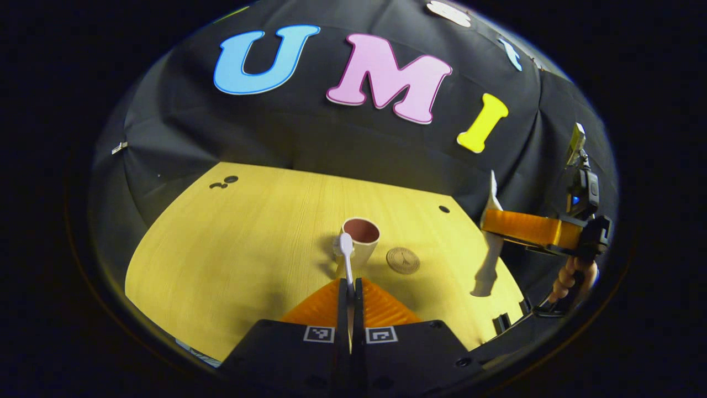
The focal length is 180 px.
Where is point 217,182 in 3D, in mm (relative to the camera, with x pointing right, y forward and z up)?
(-476, 487, 87)

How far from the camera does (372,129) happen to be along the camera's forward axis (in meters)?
0.511

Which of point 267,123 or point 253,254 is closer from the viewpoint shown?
point 253,254

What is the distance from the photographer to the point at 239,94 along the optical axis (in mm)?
352

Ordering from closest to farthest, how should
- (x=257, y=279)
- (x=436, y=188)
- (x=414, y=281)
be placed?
(x=257, y=279) < (x=414, y=281) < (x=436, y=188)

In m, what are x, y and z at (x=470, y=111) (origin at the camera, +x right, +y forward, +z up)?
(0.407, 0.430, 0.360)

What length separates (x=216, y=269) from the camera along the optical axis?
0.256 metres

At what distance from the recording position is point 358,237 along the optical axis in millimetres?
376

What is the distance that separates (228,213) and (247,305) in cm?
28.9

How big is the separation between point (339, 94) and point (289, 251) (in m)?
0.480

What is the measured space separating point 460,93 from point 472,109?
0.262ft

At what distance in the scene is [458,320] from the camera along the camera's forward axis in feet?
0.848

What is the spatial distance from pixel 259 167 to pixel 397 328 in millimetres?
716

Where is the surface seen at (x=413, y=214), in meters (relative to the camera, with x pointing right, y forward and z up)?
(0.216, 0.593, -0.041)

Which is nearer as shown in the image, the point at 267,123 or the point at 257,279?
the point at 257,279

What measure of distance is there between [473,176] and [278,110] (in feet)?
2.697

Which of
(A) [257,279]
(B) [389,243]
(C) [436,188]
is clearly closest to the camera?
(A) [257,279]

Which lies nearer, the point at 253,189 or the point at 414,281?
the point at 414,281

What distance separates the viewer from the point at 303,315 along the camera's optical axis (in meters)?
0.081

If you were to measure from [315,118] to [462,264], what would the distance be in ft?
2.152

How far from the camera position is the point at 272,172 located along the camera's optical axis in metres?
0.612

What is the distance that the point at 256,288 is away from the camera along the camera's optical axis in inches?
10.20

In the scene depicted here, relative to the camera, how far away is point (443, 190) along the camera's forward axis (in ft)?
2.408
